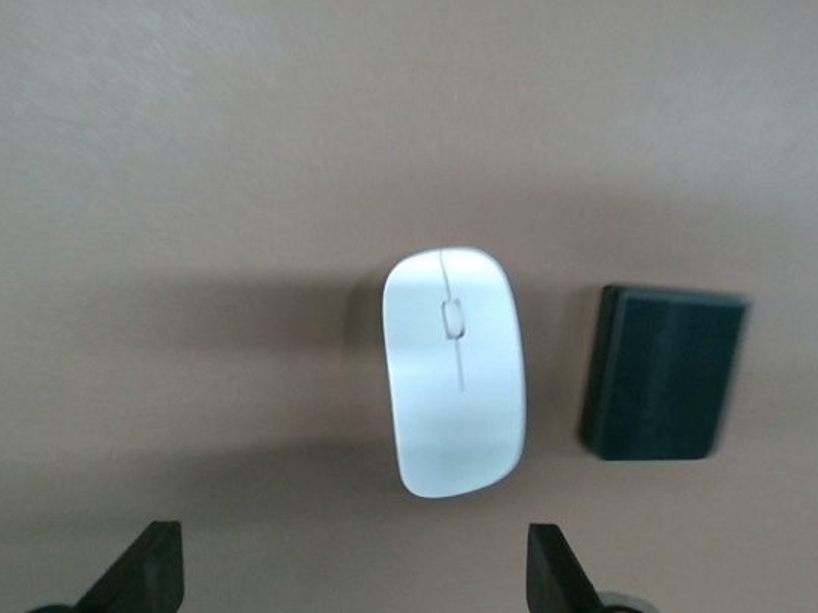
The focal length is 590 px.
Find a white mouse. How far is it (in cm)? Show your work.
Pixel: (453, 340)
Edge pixels: (443, 249), (468, 491)
Apparent size = √((468 - 443)² + (491 - 249)²) = 243 px
Real size ≈ 10.8 cm
Distance = focal length × real size / apparent size = 590 × 10.8 / 243 = 26.2 cm
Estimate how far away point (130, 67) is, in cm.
21.3
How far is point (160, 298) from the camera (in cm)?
23.3
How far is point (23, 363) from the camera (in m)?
0.227
